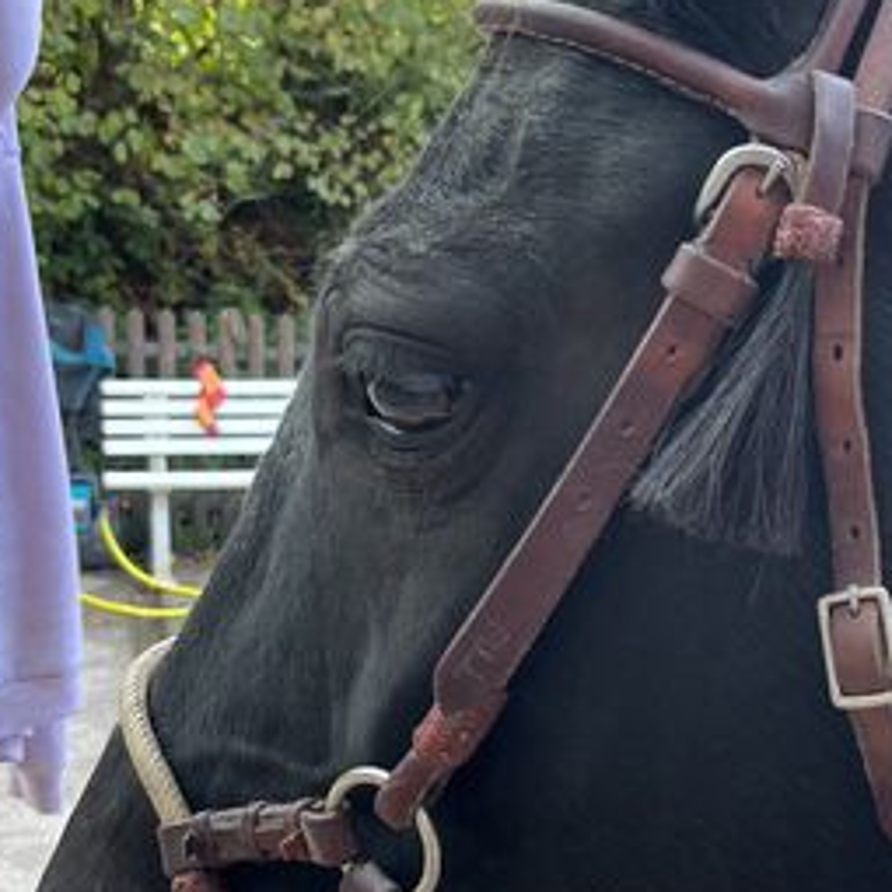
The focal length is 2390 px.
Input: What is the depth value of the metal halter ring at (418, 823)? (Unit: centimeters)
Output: The depth is 78.4 cm.
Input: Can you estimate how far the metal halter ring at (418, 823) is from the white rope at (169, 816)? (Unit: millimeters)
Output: Looks like 122 mm.
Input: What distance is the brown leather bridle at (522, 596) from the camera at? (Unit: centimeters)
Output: 74.7 cm from the camera.
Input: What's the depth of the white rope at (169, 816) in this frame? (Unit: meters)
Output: Close to 0.855 m.
